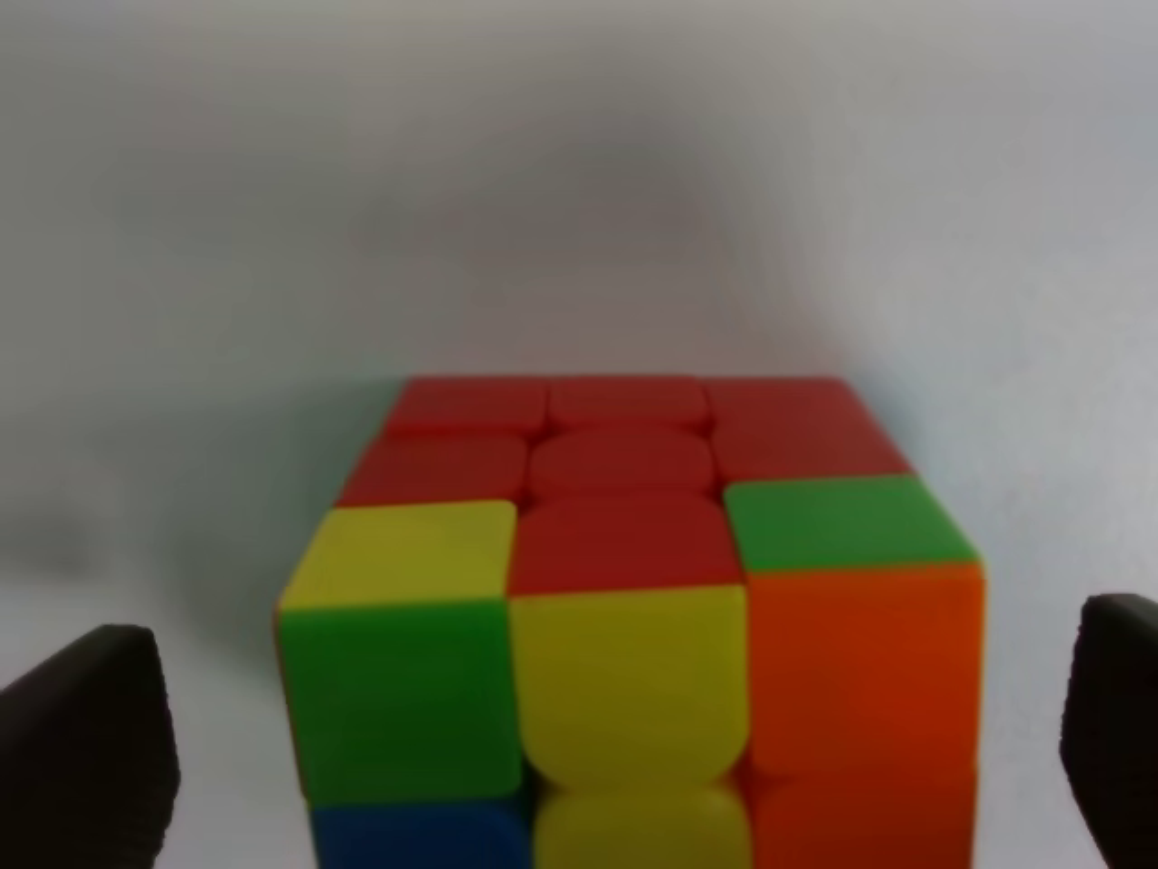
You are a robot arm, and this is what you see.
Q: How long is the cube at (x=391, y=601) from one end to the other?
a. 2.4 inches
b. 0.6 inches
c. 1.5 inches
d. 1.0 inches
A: d
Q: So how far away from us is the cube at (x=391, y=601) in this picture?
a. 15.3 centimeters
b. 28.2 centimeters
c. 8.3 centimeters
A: c
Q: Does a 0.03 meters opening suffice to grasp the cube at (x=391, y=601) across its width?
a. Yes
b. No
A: a
